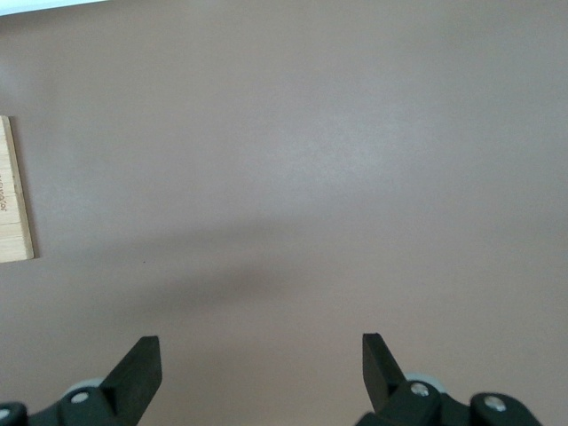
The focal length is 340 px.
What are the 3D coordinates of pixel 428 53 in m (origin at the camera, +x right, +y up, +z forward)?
(0.230, 0.261, 0.553)

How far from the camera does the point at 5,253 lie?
570mm

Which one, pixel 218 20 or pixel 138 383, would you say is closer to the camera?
pixel 138 383

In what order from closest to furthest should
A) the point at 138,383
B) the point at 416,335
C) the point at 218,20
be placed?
the point at 138,383, the point at 218,20, the point at 416,335

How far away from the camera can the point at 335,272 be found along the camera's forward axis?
58.2 cm

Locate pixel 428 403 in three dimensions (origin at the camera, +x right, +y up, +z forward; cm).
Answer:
(4.1, -5.5, 9.8)

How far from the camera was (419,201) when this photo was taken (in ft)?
1.87

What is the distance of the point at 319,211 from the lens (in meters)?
0.57

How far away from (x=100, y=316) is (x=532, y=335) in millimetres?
746

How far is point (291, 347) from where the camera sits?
592 millimetres

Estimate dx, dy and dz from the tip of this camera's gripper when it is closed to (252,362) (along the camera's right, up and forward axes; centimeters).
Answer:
(-4.8, -19.8, 43.1)

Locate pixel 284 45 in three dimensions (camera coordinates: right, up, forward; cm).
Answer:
(-0.3, 27.4, 55.5)

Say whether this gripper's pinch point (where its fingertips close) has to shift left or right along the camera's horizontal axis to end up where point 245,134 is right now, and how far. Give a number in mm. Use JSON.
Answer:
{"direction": "left", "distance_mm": 56}

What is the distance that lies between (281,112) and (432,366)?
1.662 feet

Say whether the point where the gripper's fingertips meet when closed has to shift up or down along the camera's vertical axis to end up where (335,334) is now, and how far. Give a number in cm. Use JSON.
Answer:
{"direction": "down", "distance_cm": 14.6}

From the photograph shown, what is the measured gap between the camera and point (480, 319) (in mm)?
585

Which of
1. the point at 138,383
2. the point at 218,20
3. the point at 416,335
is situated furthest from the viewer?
the point at 416,335

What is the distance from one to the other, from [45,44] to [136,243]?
357 millimetres

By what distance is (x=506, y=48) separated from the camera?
0.55 metres

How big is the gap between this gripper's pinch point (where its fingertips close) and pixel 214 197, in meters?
0.43

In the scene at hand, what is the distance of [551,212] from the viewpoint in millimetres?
570

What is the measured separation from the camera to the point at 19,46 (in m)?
0.56

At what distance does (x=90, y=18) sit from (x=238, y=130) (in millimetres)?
301

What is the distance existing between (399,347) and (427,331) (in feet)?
0.18

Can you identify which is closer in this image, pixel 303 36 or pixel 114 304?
pixel 303 36
